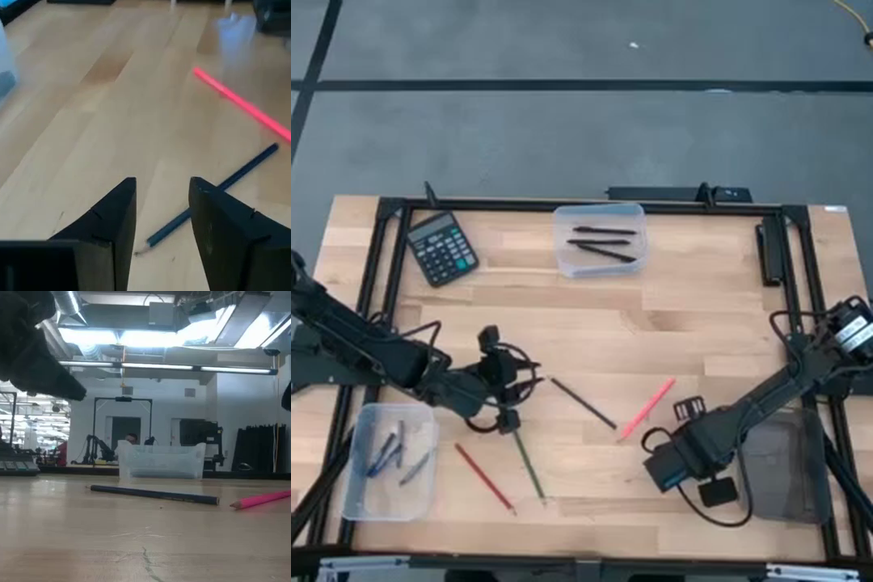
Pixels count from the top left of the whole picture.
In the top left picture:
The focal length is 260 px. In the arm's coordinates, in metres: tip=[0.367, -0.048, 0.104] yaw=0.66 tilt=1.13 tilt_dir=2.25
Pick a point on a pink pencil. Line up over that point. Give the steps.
Pink pencil: at (246, 106)
Spot straight below the gripper: (159, 282)
Gap right in the image ≈ 0.110 m
Gap up in the image ≈ 0.186 m
Image right, in the arm's axes = (cos(yaw), sin(yaw)) = (cos(0.66), sin(0.66)) = (0.790, 0.613)
Image up, in the arm's axes = (-sin(yaw), cos(yaw)) = (-0.613, 0.790)
Move = gap right × image right + gap up × image up = 0.110 × (0.790, 0.613) + 0.186 × (-0.613, 0.790) = (-0.027, 0.214) m
Target = tip + move = (0.367, -0.048) + (-0.027, 0.214) = (0.340, 0.166) m
Length of the move = √((-0.027)² + 0.214²) = 0.216 m
Lined up to begin with (within 0.02 m)? 0.216 ≥ 0.02, so no
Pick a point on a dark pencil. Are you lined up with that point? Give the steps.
Dark pencil: at (249, 166)
Spot straight below the gripper: (159, 282)
Gap right in the image ≈ 0.090 m
Gap up in the image ≈ 0.098 m
Image right, in the arm's axes = (cos(yaw), sin(yaw)) = (cos(0.66), sin(0.66)) = (0.790, 0.613)
Image up, in the arm's axes = (-sin(yaw), cos(yaw)) = (-0.613, 0.790)
Move = gap right × image right + gap up × image up = 0.090 × (0.790, 0.613) + 0.098 × (-0.613, 0.790) = (0.011, 0.133) m
Target = tip + move = (0.367, -0.048) + (0.011, 0.133) = (0.378, 0.085) m
Length of the move = √(0.011² + 0.133²) = 0.133 m
Lined up (within 0.02 m)? 0.133 ≥ 0.02, so no
